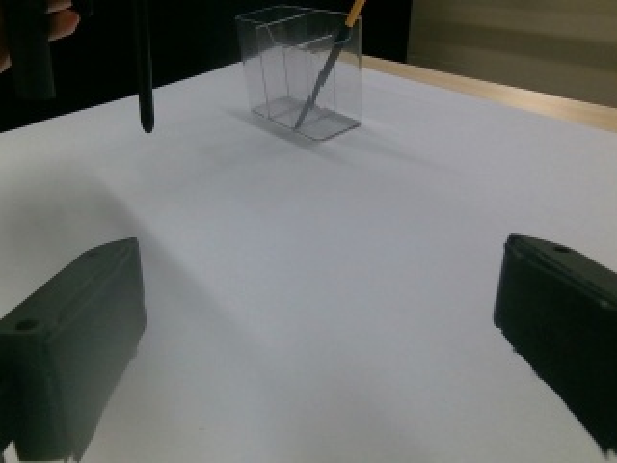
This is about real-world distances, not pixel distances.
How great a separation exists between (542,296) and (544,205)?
243 millimetres

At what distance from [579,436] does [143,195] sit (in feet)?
1.06

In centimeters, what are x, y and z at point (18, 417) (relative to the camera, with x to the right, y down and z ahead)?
(-4.0, 2.6, 5.5)

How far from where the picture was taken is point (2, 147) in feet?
1.53

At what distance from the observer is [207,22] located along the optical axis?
0.99 m

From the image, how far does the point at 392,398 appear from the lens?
7.48 inches

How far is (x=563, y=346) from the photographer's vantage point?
3.05 inches

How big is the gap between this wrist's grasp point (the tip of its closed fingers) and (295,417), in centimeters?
10.6

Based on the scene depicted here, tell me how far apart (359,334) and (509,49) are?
1.40 metres

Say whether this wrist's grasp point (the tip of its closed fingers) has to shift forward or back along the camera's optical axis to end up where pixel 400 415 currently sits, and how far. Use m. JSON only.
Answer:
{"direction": "forward", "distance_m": 0.070}

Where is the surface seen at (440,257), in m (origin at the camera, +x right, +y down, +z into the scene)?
(0.080, 0.016, 0.260)

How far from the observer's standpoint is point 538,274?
0.08 meters

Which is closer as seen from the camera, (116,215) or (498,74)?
(116,215)

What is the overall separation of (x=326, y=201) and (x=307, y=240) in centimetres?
4.7

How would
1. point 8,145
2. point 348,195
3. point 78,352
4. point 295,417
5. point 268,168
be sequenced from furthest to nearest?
1. point 8,145
2. point 268,168
3. point 348,195
4. point 295,417
5. point 78,352

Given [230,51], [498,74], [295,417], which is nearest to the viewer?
[295,417]

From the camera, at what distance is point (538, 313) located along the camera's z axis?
3.26 inches

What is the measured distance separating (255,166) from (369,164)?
99 mm

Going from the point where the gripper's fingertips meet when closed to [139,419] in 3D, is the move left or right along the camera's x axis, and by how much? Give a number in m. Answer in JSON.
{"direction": "left", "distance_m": 0.081}

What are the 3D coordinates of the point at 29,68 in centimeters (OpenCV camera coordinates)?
(-17.8, -10.4, 25.5)

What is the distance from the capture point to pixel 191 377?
0.21m

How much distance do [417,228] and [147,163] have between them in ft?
0.86

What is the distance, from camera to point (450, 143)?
0.37 m

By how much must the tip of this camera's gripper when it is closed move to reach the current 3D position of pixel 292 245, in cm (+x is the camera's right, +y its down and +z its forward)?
(-1.3, 0.3, 16.8)

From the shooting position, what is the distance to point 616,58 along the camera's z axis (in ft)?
3.87

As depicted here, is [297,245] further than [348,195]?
No
